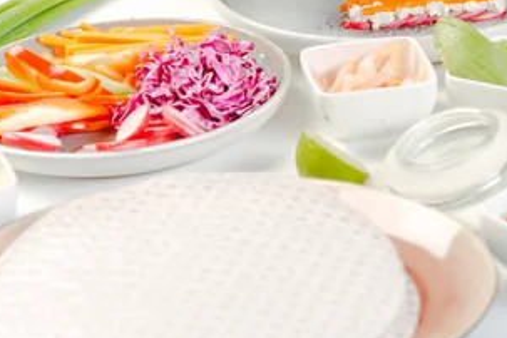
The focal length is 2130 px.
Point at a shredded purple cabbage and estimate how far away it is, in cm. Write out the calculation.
Pixel: (201, 82)
Endpoints: (116, 111), (275, 77)
Span in the image = sqrt((275 - 116)**2 + (111 - 77)**2) = 163 px
Actual span ~ 11.0 cm
Distance from the camera = focal length * actual span / span in the image = 2130 * 11.0 / 163 = 143.7 cm
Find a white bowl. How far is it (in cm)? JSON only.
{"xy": [151, 153], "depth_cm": 137.2}
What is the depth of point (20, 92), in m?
1.448
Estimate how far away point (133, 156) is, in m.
1.369
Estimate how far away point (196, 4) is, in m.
1.708
